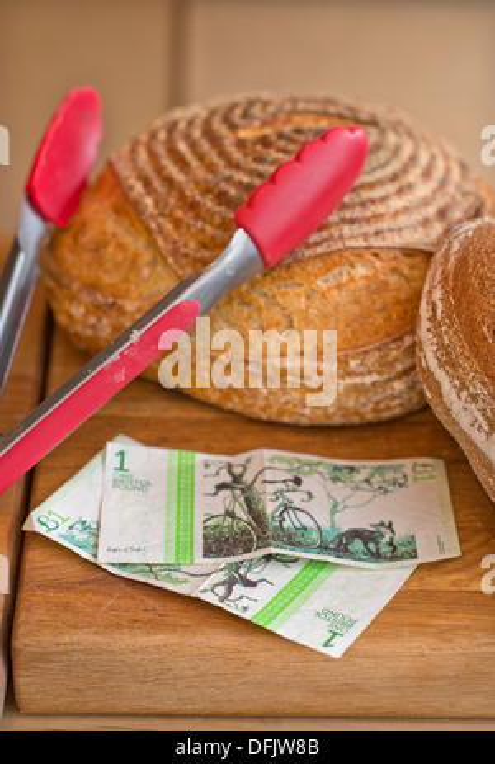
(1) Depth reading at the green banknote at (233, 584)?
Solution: It's roughly 578 mm from the lens.
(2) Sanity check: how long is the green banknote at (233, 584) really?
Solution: Around 130 mm long.
